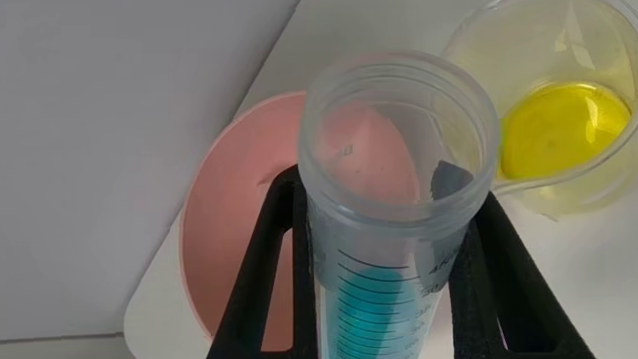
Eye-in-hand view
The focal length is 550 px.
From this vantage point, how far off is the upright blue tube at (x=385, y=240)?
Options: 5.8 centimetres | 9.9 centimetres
9.9 centimetres
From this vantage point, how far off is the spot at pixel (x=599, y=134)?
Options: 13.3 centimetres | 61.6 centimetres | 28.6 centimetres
28.6 centimetres
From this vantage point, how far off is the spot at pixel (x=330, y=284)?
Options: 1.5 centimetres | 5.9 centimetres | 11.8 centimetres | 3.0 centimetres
11.8 centimetres
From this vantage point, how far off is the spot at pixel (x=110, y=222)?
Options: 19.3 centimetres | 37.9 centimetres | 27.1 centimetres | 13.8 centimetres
37.9 centimetres
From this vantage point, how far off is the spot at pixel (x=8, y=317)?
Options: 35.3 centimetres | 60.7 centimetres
35.3 centimetres
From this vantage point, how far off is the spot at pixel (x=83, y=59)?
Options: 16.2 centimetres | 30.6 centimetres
30.6 centimetres
